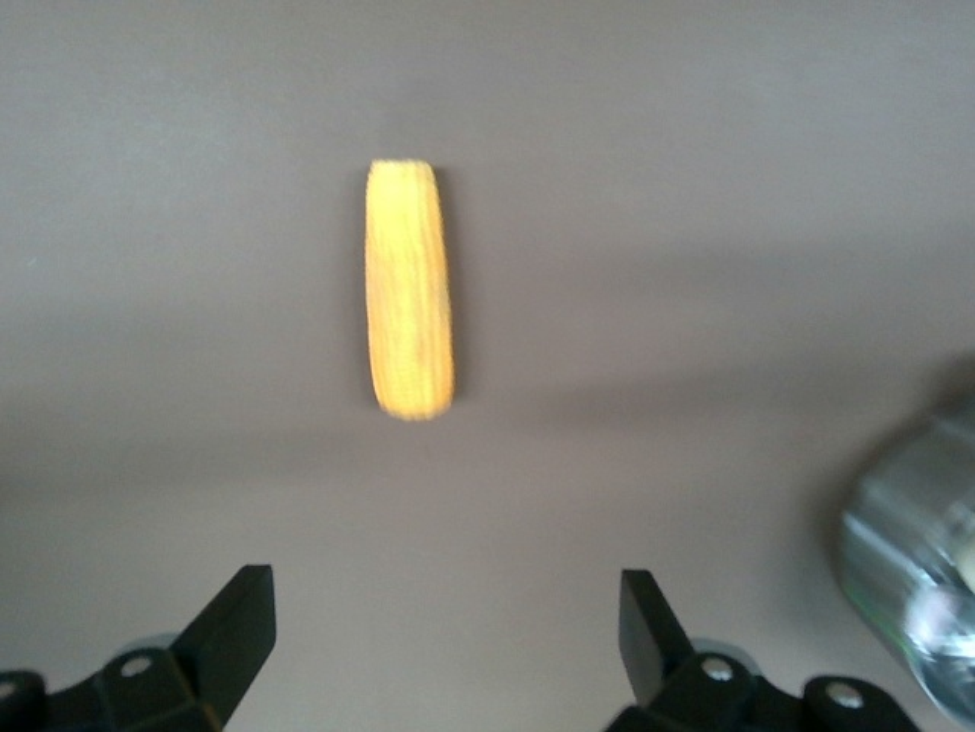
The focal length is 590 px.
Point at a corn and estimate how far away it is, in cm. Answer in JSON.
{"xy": [407, 296], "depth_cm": 34.1}
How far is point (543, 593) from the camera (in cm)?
46.3
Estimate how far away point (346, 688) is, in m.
0.485
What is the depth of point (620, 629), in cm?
14.5
